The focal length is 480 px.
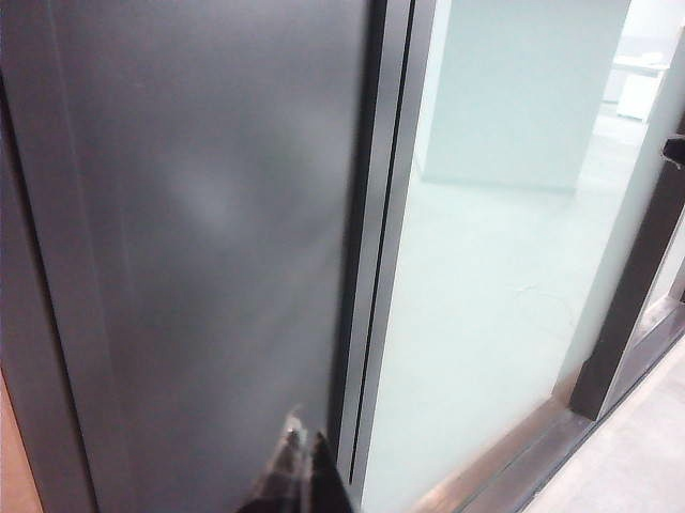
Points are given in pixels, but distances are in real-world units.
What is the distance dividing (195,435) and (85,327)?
0.144 meters

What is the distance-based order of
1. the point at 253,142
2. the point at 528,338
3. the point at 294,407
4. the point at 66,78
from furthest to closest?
the point at 528,338 > the point at 294,407 > the point at 253,142 > the point at 66,78

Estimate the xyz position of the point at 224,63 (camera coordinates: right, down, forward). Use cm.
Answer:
(-7.4, -11.3, 28.5)

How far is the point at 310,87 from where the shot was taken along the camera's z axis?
1.094 ft

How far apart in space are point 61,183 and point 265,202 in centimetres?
13.0

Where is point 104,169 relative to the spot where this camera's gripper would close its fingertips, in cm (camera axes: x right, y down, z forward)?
(-12.2, -8.5, 16.5)

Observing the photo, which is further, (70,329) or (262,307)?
(262,307)

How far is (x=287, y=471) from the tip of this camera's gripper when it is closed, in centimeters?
0.9

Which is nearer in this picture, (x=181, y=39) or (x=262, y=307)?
(x=181, y=39)

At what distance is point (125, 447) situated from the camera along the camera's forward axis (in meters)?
0.339

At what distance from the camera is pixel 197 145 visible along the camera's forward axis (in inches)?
11.53

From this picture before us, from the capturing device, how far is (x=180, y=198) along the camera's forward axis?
29.8 centimetres

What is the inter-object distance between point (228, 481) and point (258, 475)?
0.034 meters

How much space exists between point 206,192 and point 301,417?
0.258m

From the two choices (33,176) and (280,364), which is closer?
(33,176)

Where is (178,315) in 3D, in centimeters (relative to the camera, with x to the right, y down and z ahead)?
(-11.8, 3.9, 33.0)

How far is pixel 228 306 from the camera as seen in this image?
0.358 metres

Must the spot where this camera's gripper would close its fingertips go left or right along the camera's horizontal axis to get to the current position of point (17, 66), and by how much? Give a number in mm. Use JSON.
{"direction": "left", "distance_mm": 138}

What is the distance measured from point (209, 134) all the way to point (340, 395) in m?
0.311

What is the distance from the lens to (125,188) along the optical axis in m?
0.272

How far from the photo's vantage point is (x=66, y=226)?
0.838 feet

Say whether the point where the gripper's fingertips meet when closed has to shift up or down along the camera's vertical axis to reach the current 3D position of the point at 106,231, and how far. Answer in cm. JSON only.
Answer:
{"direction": "up", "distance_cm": 5.3}

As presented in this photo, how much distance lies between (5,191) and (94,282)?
69 millimetres

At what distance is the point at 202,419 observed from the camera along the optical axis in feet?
1.256

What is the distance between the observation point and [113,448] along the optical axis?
13.03 inches

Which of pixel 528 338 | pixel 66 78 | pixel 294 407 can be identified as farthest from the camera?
pixel 528 338

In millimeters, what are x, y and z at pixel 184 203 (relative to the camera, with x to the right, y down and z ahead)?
(-103, -34, 301)
